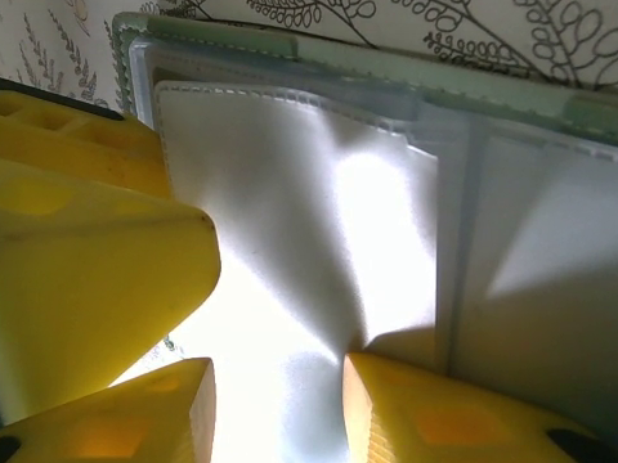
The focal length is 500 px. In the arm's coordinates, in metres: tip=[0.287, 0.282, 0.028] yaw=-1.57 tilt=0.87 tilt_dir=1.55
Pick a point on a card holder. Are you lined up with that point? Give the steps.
Card holder: at (581, 265)
Where the gripper would land if lowered straight down: (322, 351)
Error right in the image ≈ 0.038 m
Error up in the image ≈ 0.037 m
Image right, in the arm's axes = (cos(yaw), sin(yaw)) = (cos(-1.57), sin(-1.57)) = (0.001, -1.000)
Image up, in the arm's axes = (-sin(yaw), cos(yaw)) = (1.000, 0.001)
Move = error right × image right + error up × image up = 0.038 × (0.001, -1.000) + 0.037 × (1.000, 0.001) = (0.037, -0.038) m
Goal = tip + move = (0.287, 0.282) + (0.037, -0.038) = (0.324, 0.244) m
Distance to move = √(0.037² + (-0.038)²) = 0.053 m
Lined up (within 0.02 m)? 0.053 ≥ 0.02, so no
